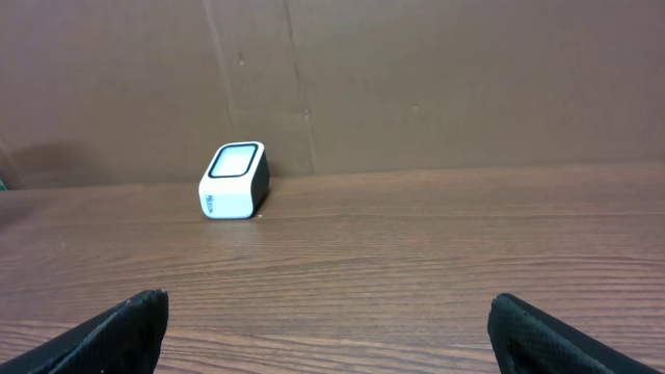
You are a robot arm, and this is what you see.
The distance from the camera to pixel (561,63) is 0.50 m.
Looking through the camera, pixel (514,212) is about 0.45 m away.
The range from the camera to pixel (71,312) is 0.39 m.
